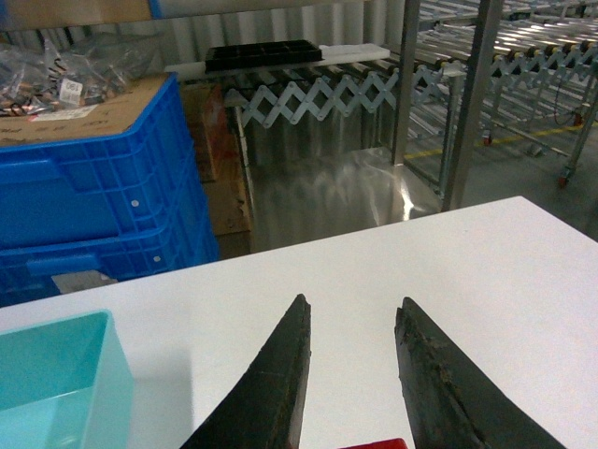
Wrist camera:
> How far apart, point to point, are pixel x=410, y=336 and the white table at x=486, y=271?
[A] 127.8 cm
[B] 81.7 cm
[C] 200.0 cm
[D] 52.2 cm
D
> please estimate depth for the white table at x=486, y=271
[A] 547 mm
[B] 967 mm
A
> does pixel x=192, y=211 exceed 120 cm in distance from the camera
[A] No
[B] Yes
A
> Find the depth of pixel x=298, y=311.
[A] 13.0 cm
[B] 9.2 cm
B
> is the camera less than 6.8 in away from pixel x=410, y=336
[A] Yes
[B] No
A
